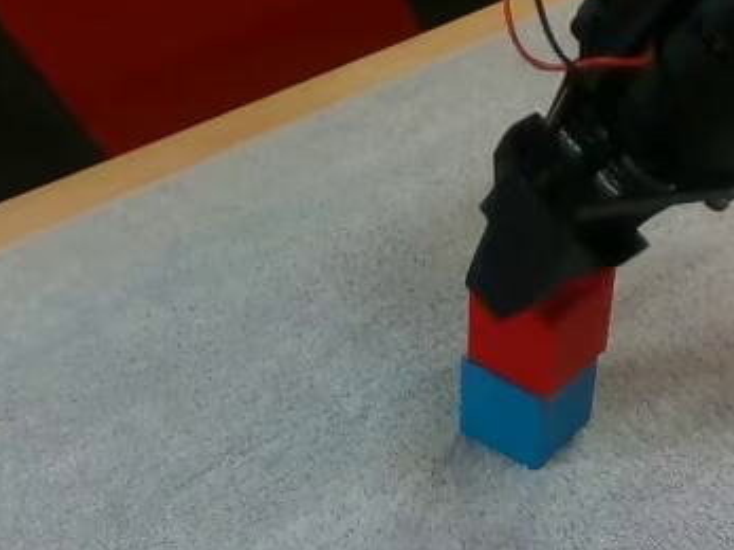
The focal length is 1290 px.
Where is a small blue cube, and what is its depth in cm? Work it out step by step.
Position in the image: (525, 426)
Opposite edges: (462, 411), (588, 417)
Size in pixels = √((588 − 462)² + (417 − 411)²) = 126 px
Real size ≈ 4.9 cm
Depth = focal length × real size ÷ size in pixels = 1290 × 4.9 ÷ 126 = 50.2 cm
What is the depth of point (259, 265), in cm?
60.1
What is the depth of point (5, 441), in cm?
53.0
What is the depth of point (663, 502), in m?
0.48
